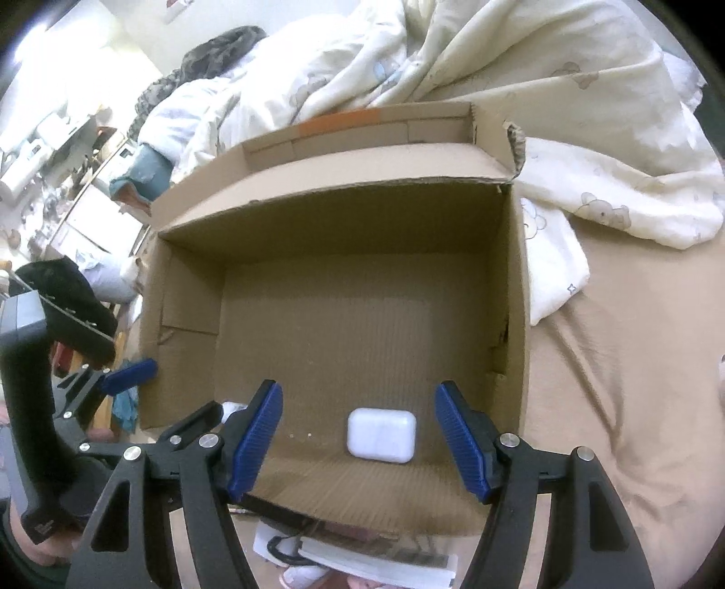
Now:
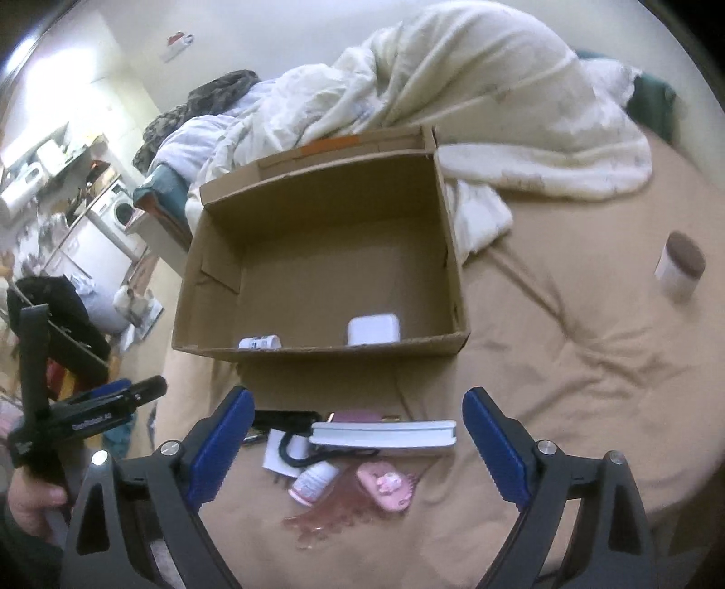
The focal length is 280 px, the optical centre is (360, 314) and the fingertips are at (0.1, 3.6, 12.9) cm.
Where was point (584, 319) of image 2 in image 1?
[638, 439]
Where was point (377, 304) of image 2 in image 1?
[392, 387]
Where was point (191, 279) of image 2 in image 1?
[152, 338]
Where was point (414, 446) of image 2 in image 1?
[409, 586]
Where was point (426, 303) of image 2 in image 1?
[458, 399]
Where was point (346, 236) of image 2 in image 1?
[357, 272]
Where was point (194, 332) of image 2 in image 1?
[163, 403]
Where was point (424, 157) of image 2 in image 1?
[494, 189]
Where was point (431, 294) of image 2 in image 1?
[467, 386]
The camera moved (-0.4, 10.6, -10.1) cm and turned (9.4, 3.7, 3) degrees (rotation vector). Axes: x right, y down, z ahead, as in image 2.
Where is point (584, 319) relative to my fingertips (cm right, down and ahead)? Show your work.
Match in image 1: (638, 439)
Lens distortion: too large to triangulate
Depth by eye: about 22.3 cm
Right of the camera: about 23.4 cm
Down from the camera: about 0.5 cm
From the fingertips = (right, down, depth) - fingertips = (23.4, 0.5, 22.3) - (0.1, 3.6, 12.9) = (23.3, -3.1, 9.4) cm
Between the fingers? no
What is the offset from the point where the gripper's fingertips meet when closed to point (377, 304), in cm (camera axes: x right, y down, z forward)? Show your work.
Match in image 1: (392, 387)
Lens distortion: small
Corrected for the turn = (392, 387) rotated by (-9.4, -3.7, -3) degrees = (380, 437)
Disparity in y = 437 - 304 = 133 px
Pixels from centre = 437 - 314 = 123 px
Depth = (focal length * move down - pixels from centre * move ahead) / disparity = (280 * 10.6 - 123 * (-10.1)) / 133 = (2968 - (-1242.3)) / 133 = 4210.3 / 133 = 31.7 cm
Right of the camera = (x - centre x) * depth / focal length = (377 - 360) * 31.7 / 280 = 1.9 cm
Down from the camera = (y - centre y) * depth / focal length = (304 - 314) * 31.7 / 280 = -1.1 cm
From the fingertips = (right, down, depth) - fingertips = (1.9, -1.1, 31.7) - (0.1, 3.6, 12.9) = (1.8, -4.7, 18.8) cm
Between the fingers? no
